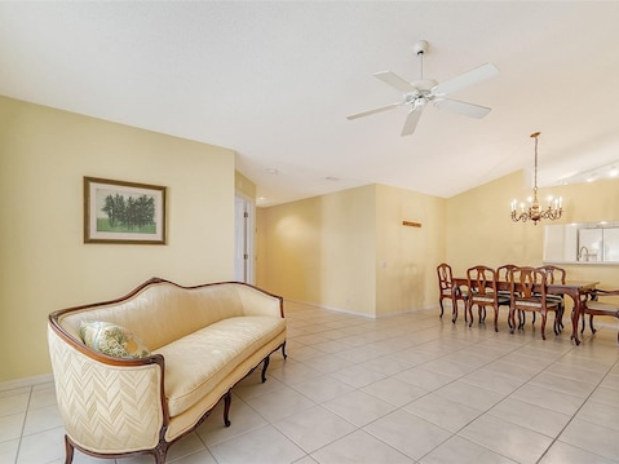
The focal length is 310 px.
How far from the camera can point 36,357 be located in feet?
8.88

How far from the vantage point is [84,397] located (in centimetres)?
154

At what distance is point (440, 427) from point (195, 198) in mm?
3222

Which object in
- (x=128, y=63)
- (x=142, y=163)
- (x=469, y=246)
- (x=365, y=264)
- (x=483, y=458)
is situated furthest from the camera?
(x=469, y=246)

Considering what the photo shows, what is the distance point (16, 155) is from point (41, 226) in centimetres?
66

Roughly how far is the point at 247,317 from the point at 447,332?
319 centimetres

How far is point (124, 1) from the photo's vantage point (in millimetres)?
1903

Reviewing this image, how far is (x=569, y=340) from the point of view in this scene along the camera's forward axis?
178 inches

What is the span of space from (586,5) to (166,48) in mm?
3223

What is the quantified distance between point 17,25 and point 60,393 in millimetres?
2340

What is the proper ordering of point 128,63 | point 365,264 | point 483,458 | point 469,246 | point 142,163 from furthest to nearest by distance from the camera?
point 469,246, point 365,264, point 142,163, point 128,63, point 483,458

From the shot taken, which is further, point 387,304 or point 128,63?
point 387,304

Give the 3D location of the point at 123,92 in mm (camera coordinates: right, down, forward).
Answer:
(-1675, -1253, 2694)

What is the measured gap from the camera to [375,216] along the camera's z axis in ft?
19.0

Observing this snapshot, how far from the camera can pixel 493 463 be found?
1862 mm

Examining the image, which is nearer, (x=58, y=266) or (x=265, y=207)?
(x=58, y=266)

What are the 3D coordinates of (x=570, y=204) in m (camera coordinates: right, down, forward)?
(4.70, -0.49, 5.89)

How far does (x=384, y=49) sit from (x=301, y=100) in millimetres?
920

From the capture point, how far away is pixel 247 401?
99.4 inches

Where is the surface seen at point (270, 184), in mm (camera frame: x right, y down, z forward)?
(-759, -917, 5896)

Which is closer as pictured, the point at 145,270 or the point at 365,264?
the point at 145,270

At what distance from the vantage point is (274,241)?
26.1 feet

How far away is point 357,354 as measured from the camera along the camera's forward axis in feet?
12.2
